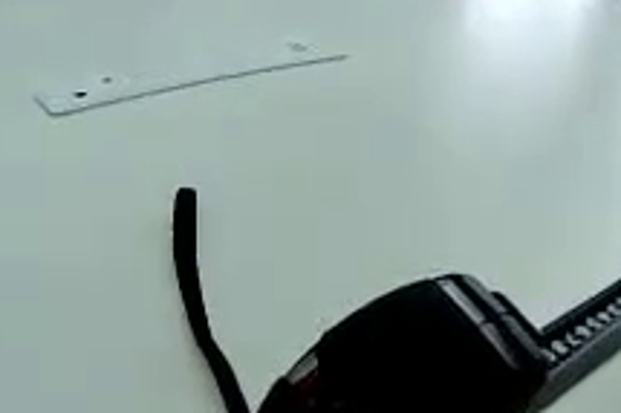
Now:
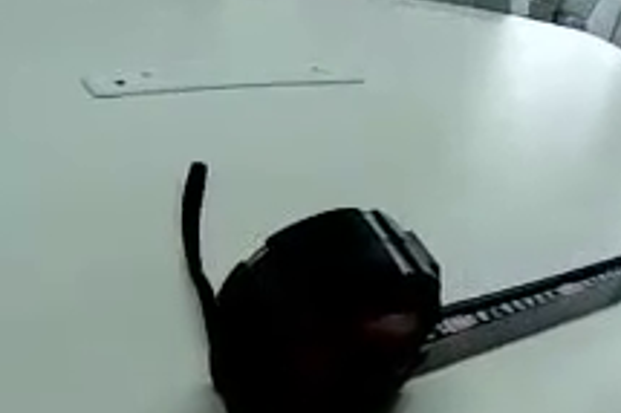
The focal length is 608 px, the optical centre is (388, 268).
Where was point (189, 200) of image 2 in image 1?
[180, 235]
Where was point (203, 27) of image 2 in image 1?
[167, 15]
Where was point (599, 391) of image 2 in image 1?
out of view
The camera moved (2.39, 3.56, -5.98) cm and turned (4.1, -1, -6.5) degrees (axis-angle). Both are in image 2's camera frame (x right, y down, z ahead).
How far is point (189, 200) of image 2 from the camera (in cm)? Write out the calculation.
Match in image 1: (180, 235)
Lens distortion: too large to triangulate
Estimated depth ≈ 35.2 cm
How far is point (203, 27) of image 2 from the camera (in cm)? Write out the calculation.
Match in image 1: (167, 15)
Lens distortion: too large to triangulate
Estimated depth ≈ 72.0 cm
